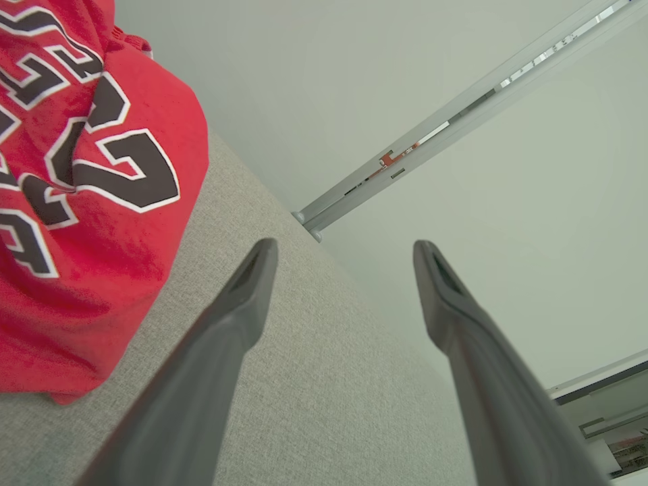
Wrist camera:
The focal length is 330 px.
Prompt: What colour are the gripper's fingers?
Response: Grey

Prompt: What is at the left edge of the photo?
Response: A piece of fabric with lettering

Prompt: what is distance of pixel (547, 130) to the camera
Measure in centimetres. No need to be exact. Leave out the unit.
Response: 66

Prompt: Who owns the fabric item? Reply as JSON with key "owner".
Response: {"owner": "can't tell from the photo"}

